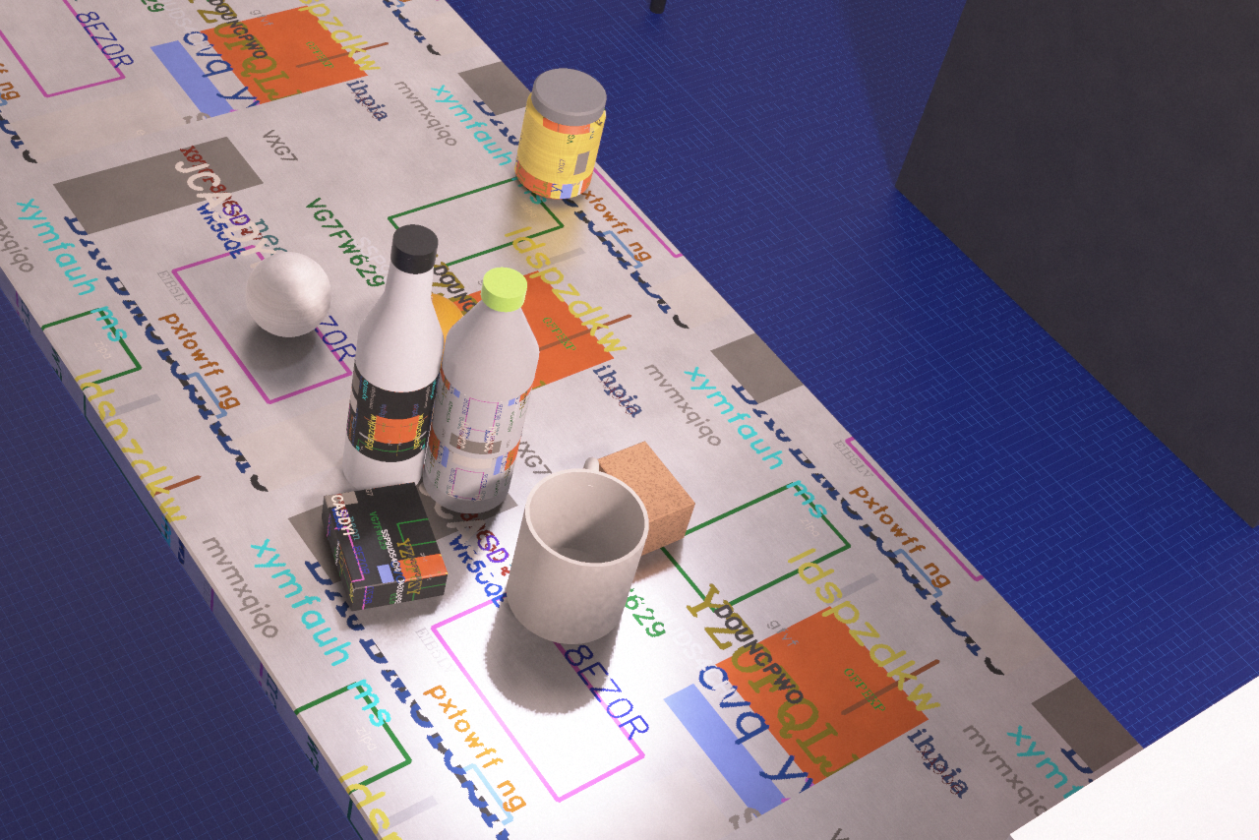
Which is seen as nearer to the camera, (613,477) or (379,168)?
(613,477)

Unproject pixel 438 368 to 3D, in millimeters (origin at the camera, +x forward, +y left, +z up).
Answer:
(1305, 134, 36)

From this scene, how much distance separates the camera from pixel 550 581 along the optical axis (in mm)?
1275

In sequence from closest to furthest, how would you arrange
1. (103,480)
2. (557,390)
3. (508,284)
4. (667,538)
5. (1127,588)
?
(508,284) < (667,538) < (557,390) < (103,480) < (1127,588)

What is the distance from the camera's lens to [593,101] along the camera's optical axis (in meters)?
1.582

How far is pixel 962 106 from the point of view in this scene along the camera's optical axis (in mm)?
3055

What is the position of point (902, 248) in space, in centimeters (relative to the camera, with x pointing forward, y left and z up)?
(315.0, -46.1, 29.0)

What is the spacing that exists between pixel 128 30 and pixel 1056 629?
61.92 inches

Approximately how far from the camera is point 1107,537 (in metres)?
2.787

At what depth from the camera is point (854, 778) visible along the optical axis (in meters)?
1.289

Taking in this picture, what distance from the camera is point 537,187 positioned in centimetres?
162.5

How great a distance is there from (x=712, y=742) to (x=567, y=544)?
0.610 ft

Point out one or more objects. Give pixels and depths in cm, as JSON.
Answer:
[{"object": "box", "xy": [384, 546], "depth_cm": 131.2}, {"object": "mug", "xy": [580, 532], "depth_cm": 135.9}]

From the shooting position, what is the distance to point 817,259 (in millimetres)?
3089

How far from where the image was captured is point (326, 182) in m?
1.596

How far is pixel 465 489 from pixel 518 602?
100mm

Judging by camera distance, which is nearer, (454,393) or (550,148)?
(454,393)

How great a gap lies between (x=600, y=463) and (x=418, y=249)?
0.802 feet
